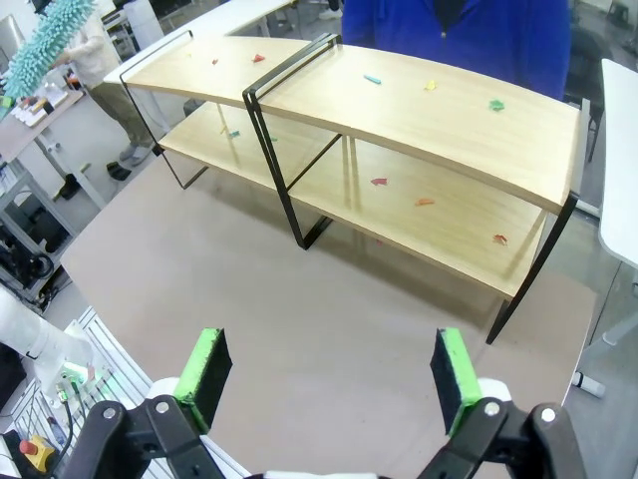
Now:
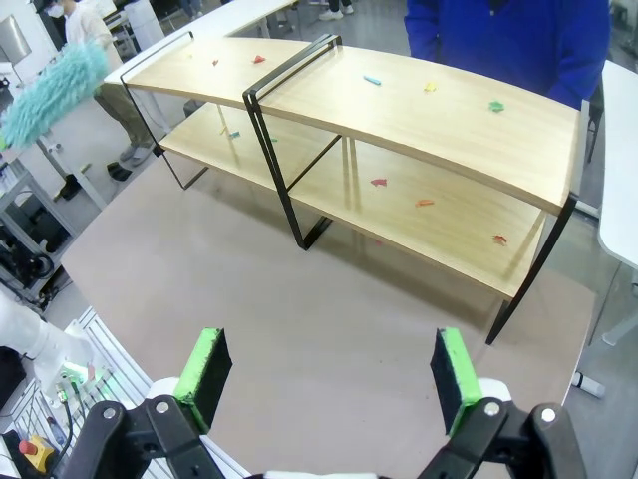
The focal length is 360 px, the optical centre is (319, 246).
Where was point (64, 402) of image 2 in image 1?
[64, 402]
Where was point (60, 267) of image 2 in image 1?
[59, 267]
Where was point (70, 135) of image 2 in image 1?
[69, 134]
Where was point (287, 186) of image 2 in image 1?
[287, 185]
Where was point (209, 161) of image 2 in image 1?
[209, 160]
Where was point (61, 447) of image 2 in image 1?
[61, 447]
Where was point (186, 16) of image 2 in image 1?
[186, 15]
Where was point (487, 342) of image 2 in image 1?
[488, 342]
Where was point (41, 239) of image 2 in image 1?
[40, 239]
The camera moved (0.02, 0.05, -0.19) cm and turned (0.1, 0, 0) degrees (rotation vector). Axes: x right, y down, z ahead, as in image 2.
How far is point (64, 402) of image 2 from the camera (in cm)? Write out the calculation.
Match in image 1: (64, 402)
Lens distortion: too large to triangulate
Depth by eye ≈ 66.9 cm
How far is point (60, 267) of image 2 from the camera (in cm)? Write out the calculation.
Match in image 1: (59, 267)
Lens distortion: too large to triangulate
Depth by eye ≈ 193.7 cm
